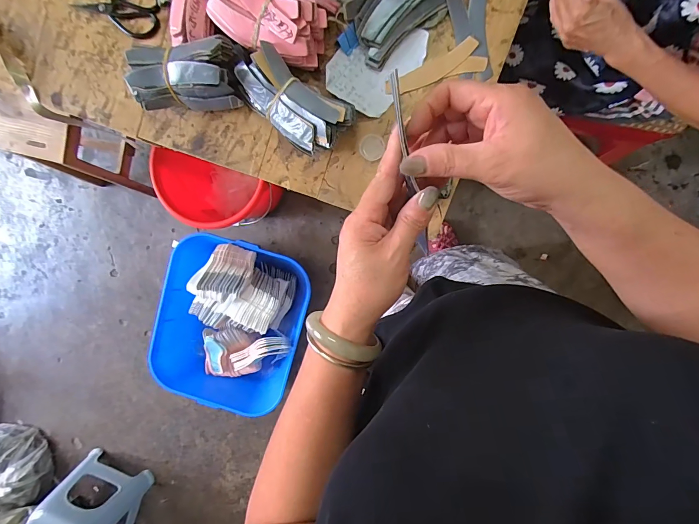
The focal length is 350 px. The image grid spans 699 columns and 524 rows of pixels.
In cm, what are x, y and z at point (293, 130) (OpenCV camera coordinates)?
(-9.2, -21.7, 56.8)

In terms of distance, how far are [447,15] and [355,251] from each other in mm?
547

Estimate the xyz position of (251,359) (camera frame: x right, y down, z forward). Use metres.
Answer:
(-0.347, 0.345, 1.220)

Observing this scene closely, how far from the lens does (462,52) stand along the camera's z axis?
59.2cm

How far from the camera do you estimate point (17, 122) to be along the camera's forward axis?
3.116 feet

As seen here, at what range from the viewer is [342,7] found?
570mm

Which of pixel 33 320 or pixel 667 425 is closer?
pixel 667 425

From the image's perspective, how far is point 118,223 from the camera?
4.552ft

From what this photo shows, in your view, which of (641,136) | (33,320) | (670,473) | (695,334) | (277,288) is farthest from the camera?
(33,320)

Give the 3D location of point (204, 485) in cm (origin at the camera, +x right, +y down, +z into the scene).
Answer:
(-61.1, 94.5, 145.9)

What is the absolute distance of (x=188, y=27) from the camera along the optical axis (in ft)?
1.920

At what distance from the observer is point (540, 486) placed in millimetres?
152

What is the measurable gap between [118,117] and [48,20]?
0.738ft

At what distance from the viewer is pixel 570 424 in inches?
6.51

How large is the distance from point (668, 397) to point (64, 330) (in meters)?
1.872

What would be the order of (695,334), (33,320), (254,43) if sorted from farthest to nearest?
(33,320) → (254,43) → (695,334)

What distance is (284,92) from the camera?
21.96 inches

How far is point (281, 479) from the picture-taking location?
294 millimetres

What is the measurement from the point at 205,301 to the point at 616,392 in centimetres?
120.7

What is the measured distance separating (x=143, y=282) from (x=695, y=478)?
1592mm

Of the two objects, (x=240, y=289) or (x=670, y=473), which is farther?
(x=240, y=289)

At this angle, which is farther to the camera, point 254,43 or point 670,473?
point 254,43

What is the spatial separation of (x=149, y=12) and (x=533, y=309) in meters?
0.802
